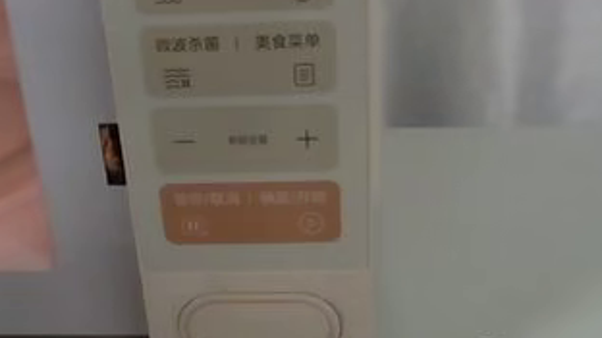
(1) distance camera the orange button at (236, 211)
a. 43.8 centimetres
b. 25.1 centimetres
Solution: b
